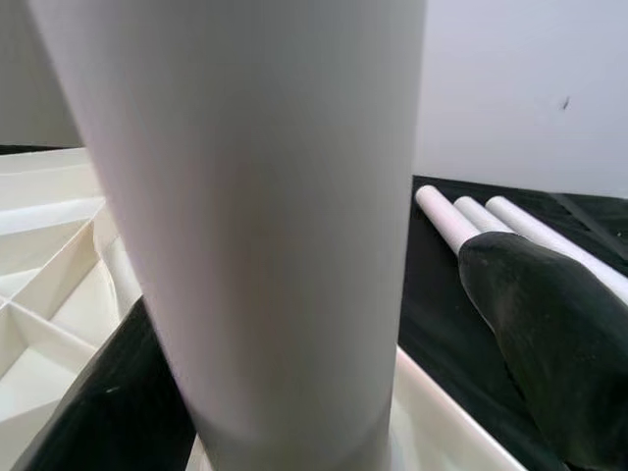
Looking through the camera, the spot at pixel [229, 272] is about 51 millimetres away.
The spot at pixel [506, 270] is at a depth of 79 millimetres.
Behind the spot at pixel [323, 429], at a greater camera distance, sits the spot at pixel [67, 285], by 192 millimetres.
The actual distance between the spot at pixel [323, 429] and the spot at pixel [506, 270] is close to 47 millimetres.
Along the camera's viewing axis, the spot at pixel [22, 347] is 209 millimetres out.
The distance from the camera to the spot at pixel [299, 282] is 51 millimetres.
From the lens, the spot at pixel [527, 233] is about 426 millimetres away.
